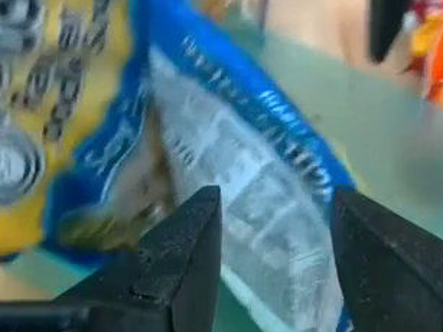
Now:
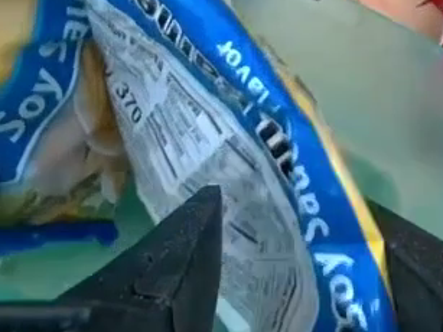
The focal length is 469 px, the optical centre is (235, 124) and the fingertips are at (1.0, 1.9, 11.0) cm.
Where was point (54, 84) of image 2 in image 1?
[128, 132]
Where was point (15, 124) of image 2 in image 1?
[100, 161]
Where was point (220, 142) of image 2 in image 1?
[259, 168]
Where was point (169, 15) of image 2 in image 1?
[226, 76]
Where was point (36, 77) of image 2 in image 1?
[117, 126]
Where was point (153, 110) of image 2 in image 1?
[204, 151]
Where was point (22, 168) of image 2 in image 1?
[104, 194]
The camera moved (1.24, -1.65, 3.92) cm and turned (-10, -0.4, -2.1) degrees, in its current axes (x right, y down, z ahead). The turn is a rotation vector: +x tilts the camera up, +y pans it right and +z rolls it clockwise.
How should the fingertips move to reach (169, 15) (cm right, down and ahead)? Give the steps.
Match in image 1: (226, 76)
Lens distortion: small
Without the rotation = (226, 76) rotated by (10, 0.4, 2.1) degrees = (232, -9)
Disparity in x = 232 - 169 = 63 px
Pixels from centre = 232 - 235 = -3 px
Depth = (focal length × move right - pixels from centre × move ahead) / disparity = (469 × 1.24 - (-3) × 3.92) / 63 = (581.56 - (-11.76)) / 63 = 593.32 / 63 = 9.4 cm
Right of the camera = (x - centre x) × depth / focal length = (169 - 235) × 9.4 / 469 = -1.3 cm
Down from the camera = (y - centre y) × depth / focal length = (15 - 124) × 9.4 / 469 = -2.2 cm
Offset = (right, down, depth) - fingertips = (-1.3, -2.2, 9.4) - (1.0, 1.9, 11.0) = (-2.3, -4.1, -1.6) cm
Is that point where the fingertips would close? no
